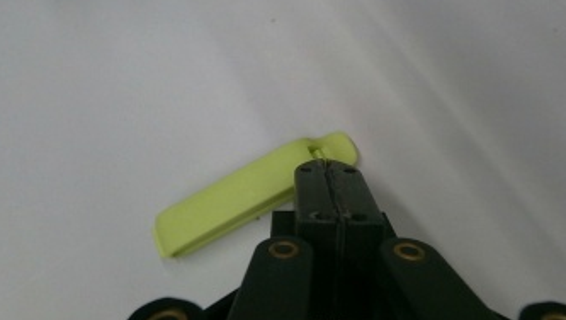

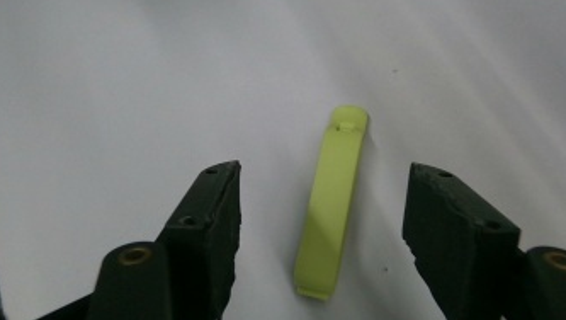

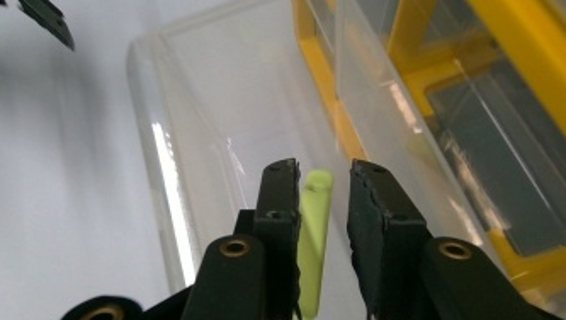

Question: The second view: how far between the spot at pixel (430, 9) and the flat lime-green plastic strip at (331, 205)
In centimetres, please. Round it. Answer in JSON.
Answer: {"answer_cm": 9}

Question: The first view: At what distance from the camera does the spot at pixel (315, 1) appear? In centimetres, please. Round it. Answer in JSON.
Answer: {"answer_cm": 14}

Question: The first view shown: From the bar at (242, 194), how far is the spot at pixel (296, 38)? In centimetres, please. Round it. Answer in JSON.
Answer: {"answer_cm": 7}

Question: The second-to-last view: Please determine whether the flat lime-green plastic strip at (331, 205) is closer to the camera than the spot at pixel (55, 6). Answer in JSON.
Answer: {"answer": true}

